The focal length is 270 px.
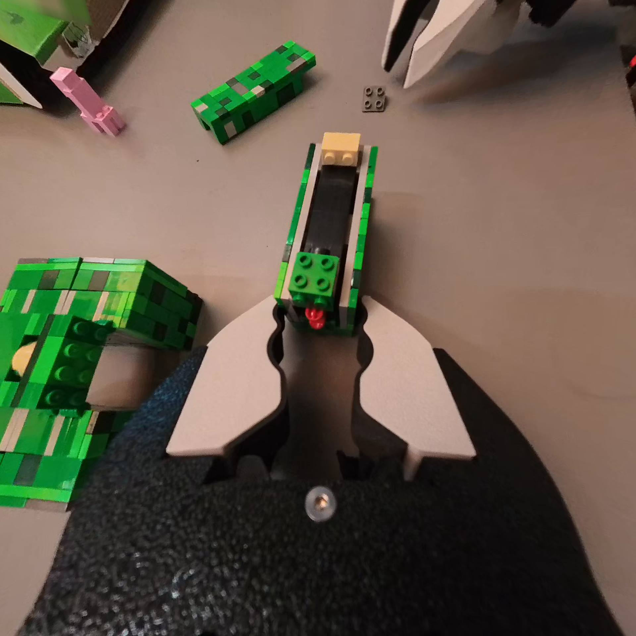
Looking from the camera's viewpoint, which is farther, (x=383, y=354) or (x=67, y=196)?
(x=67, y=196)

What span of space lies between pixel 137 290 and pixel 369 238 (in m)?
0.126

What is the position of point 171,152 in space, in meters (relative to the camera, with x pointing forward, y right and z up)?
(0.210, -0.115, 0.130)

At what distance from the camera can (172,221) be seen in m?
0.187

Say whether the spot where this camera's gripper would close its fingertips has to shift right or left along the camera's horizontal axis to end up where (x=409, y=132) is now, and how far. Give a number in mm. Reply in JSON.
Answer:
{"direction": "right", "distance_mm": 65}

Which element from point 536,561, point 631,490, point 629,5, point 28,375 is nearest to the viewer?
point 536,561

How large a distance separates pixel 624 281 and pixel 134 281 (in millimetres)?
241

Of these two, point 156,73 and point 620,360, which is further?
point 156,73

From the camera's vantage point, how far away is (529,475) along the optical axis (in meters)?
0.058

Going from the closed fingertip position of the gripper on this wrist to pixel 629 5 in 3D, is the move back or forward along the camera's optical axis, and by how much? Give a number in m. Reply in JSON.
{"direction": "forward", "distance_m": 0.083}

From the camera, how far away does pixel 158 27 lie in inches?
10.65

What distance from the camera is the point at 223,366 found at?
85 mm

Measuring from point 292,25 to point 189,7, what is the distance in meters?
0.126

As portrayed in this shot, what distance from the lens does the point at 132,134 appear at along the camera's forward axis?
0.729 ft

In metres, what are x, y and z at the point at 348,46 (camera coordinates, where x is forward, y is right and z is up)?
(0.228, 0.026, 0.232)

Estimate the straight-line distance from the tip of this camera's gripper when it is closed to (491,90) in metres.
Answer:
0.205

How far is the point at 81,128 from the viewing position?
0.232 m

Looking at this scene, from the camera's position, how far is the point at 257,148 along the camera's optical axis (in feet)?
0.659

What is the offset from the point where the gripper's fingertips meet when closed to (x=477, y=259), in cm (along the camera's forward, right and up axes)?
(0.9, 9.1, 2.4)

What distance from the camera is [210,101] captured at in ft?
0.652

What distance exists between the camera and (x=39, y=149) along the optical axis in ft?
0.752

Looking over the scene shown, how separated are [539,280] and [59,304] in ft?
0.772

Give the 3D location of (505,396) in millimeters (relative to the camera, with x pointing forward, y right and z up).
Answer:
(129, 91, -38)

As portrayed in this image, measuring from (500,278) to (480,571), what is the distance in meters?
0.144

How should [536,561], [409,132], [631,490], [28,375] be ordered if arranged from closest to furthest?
[536,561]
[28,375]
[631,490]
[409,132]

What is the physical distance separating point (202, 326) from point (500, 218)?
0.189m
